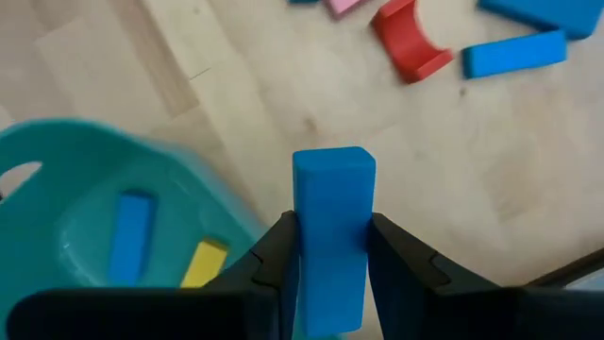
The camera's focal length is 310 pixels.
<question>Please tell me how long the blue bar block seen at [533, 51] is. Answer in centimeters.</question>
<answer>7.8 centimeters</answer>
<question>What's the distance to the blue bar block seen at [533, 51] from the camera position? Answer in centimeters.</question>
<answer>23.8 centimeters</answer>
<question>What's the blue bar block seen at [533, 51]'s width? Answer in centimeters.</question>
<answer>2.4 centimeters</answer>
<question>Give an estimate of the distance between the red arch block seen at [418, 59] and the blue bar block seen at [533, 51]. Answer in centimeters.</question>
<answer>9.6 centimeters</answer>
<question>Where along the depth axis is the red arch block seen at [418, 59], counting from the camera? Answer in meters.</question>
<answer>0.229 meters</answer>
